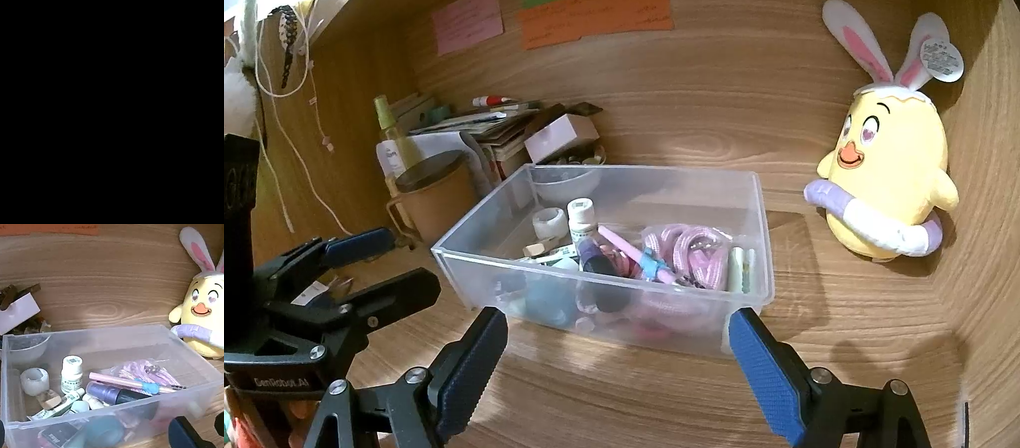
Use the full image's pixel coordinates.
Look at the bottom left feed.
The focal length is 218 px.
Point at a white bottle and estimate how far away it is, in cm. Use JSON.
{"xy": [71, 374], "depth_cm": 28.1}
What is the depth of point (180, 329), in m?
0.396
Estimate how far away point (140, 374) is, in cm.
31.2
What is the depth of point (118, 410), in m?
0.189
